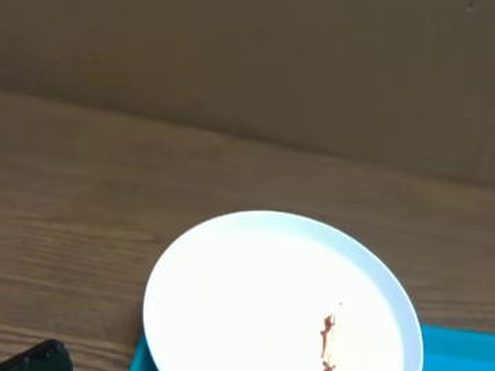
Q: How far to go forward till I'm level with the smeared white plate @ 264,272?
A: 21.3 cm
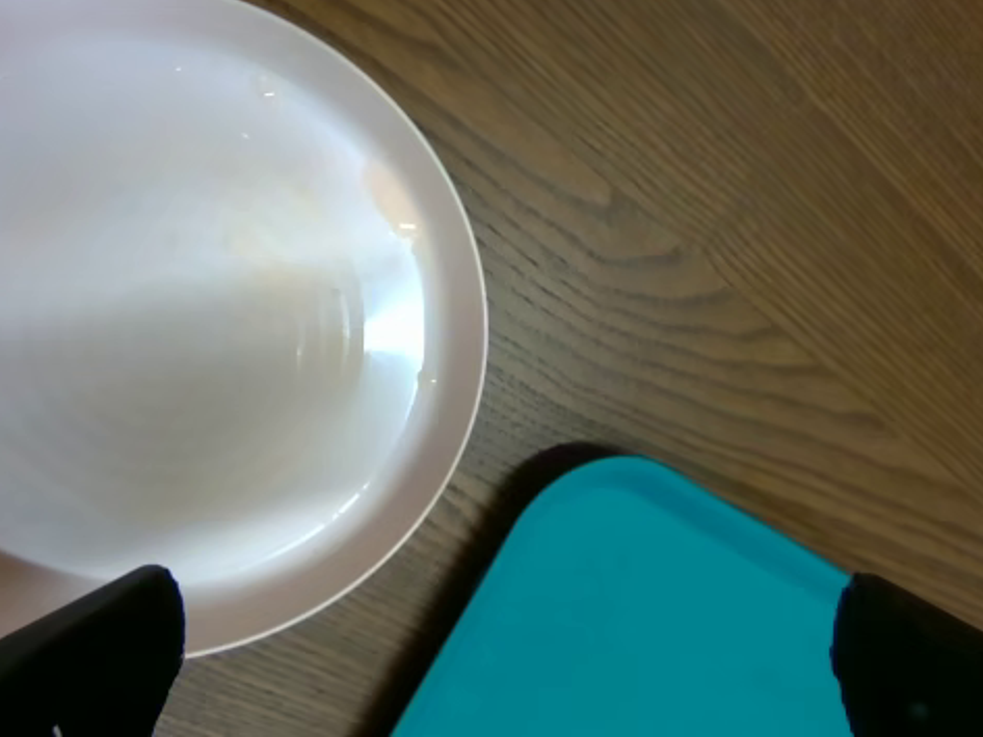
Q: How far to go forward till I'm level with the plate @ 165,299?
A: 12.4 cm
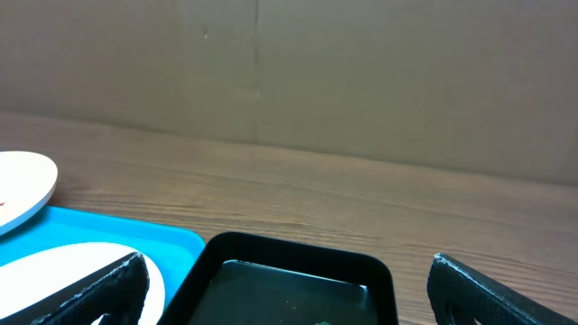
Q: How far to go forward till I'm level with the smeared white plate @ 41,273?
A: 13.8 cm
